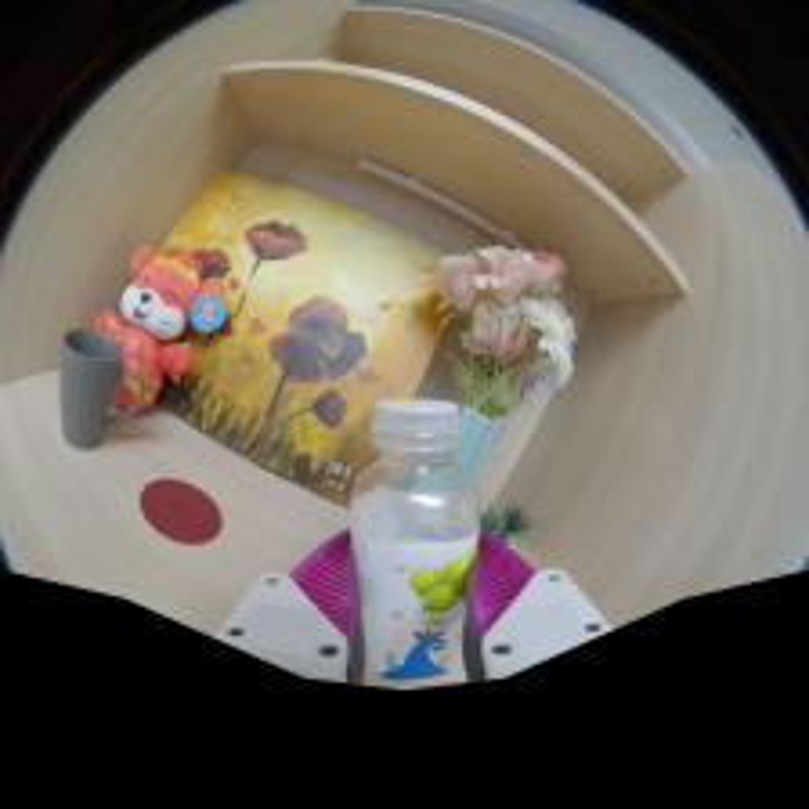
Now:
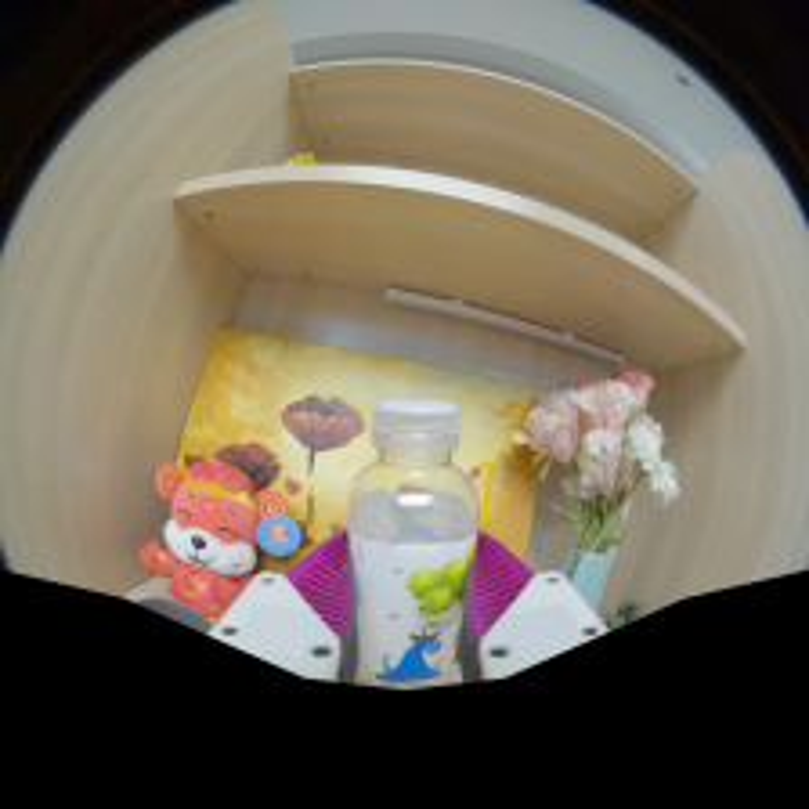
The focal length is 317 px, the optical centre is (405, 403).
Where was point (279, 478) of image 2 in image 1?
[226, 276]
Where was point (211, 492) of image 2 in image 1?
[170, 265]
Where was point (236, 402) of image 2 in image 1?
[215, 219]
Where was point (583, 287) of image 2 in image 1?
[516, 179]
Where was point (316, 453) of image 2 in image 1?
[261, 261]
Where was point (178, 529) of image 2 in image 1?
[135, 289]
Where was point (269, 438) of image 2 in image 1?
[229, 247]
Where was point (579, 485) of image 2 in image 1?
[474, 338]
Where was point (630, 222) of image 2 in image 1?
[614, 183]
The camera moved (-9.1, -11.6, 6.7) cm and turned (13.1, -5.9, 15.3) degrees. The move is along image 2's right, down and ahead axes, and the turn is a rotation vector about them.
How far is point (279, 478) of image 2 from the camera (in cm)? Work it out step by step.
In image 1: (226, 276)
Lens distortion: too large to triangulate
Estimated depth: about 36.7 cm
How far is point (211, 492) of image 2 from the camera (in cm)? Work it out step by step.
In image 1: (170, 265)
Lens distortion: too large to triangulate
Estimated depth: about 27.4 cm
